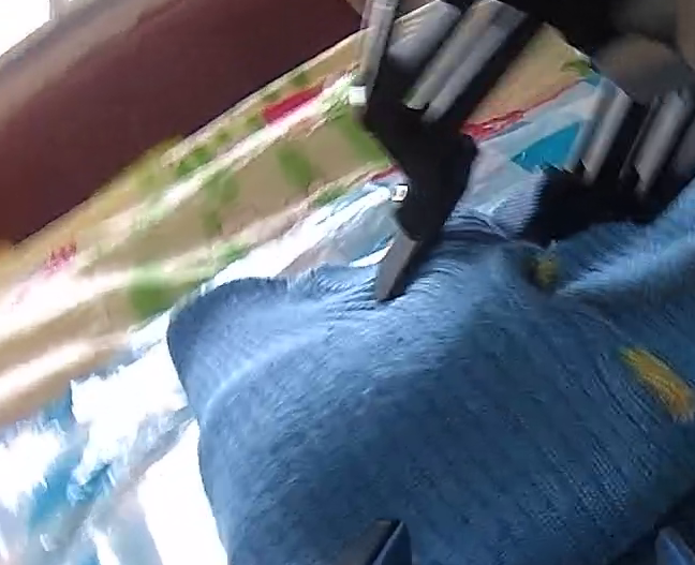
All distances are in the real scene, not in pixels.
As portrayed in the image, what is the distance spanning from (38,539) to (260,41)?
184.4 cm

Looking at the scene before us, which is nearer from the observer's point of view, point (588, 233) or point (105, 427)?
point (588, 233)

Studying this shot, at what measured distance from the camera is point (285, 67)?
6.779 ft

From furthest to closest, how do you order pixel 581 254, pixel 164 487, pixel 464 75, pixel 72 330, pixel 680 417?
pixel 72 330 > pixel 164 487 > pixel 581 254 > pixel 464 75 > pixel 680 417

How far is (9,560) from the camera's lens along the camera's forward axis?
36.9cm

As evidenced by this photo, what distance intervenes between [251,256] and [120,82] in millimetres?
1676

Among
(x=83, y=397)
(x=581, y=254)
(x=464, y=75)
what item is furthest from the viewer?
(x=83, y=397)

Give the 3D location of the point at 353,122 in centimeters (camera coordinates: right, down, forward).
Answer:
(0.2, -12.7, 63.1)

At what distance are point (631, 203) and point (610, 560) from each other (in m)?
0.118

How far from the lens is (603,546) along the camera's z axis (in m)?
0.155

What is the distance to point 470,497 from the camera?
16.6 cm

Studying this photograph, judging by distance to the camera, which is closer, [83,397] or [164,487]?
[164,487]

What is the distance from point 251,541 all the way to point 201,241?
509 mm

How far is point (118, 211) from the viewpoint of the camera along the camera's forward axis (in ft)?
3.473

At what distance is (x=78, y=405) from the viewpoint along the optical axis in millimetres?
495

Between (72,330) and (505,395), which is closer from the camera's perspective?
(505,395)

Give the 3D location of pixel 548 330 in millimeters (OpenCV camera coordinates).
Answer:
(48, 11, 186)

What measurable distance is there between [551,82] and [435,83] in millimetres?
401

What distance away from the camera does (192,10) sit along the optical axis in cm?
203.6

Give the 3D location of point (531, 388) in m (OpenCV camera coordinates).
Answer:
(0.042, 0.024, 0.177)

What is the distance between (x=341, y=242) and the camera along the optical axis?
475mm

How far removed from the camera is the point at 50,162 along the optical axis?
2.044 metres

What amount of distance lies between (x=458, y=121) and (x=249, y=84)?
1938mm
